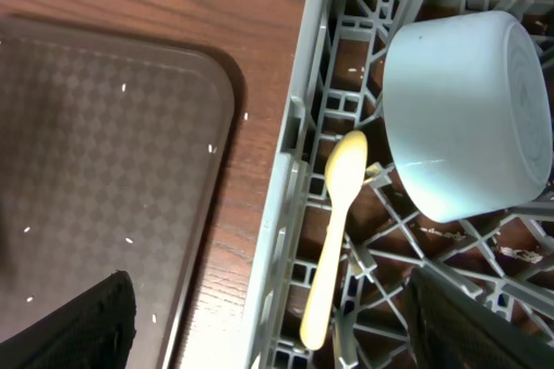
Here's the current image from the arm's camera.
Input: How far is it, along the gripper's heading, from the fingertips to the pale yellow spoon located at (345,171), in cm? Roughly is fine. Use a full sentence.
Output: Looking down the gripper's axis, the fingertips are behind the pale yellow spoon located at (345,171) by 15 cm.
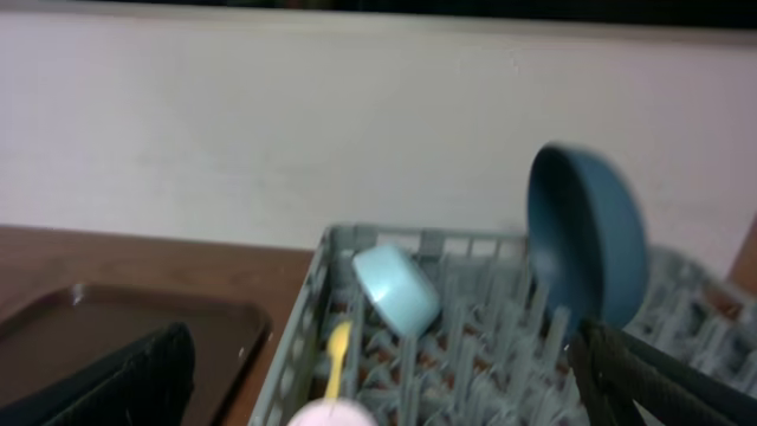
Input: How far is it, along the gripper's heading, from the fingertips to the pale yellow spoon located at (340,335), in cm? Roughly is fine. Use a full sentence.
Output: Looking down the gripper's axis, the fingertips are behind the pale yellow spoon located at (340,335) by 26 cm.
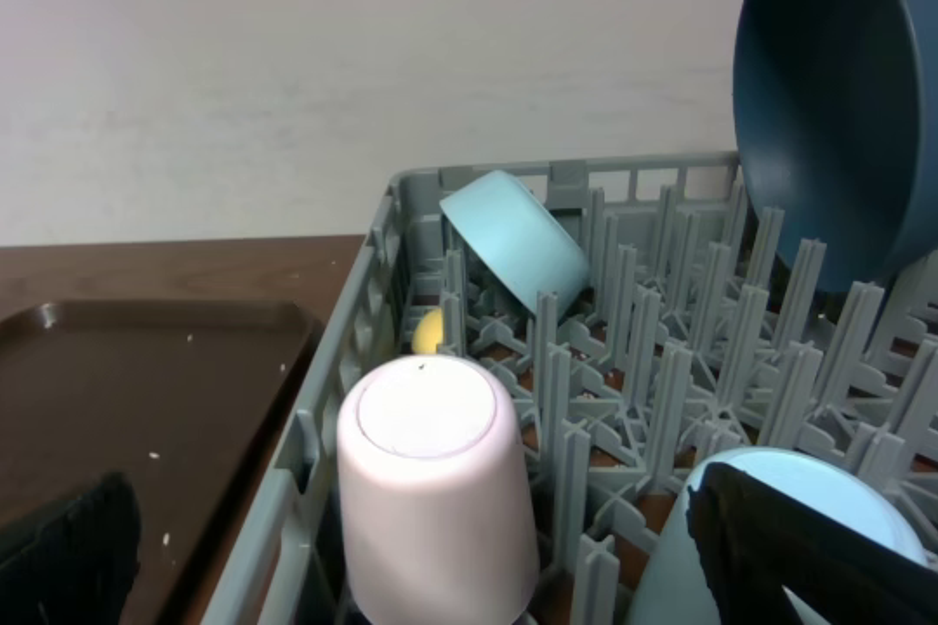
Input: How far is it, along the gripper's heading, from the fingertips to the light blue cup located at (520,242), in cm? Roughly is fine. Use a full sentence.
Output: Looking down the gripper's axis, the fingertips are behind the light blue cup located at (520,242) by 26 cm.
